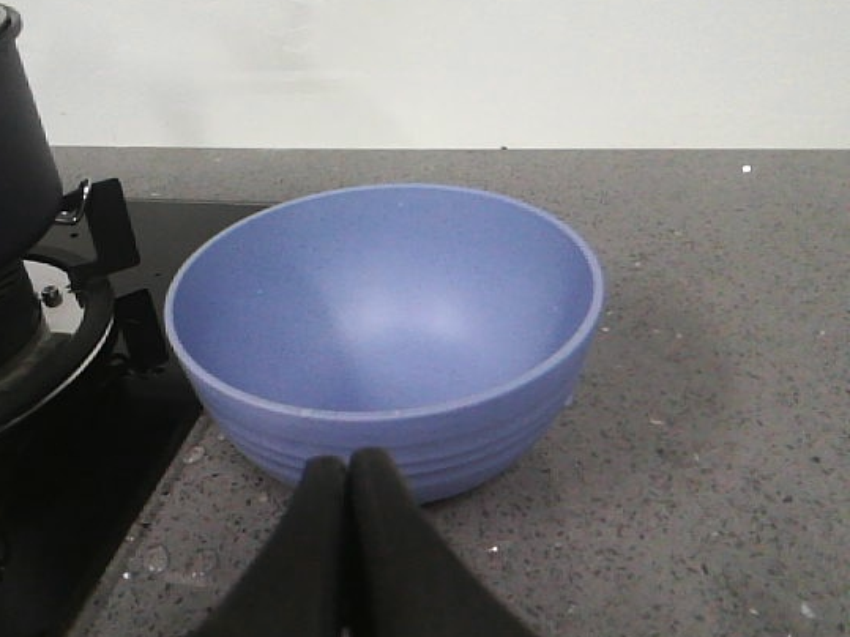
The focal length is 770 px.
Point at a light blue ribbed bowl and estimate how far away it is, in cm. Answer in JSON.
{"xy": [385, 335], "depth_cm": 33.1}
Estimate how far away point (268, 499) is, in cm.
27.9
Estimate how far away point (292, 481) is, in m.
0.237
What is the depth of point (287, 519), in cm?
9.2
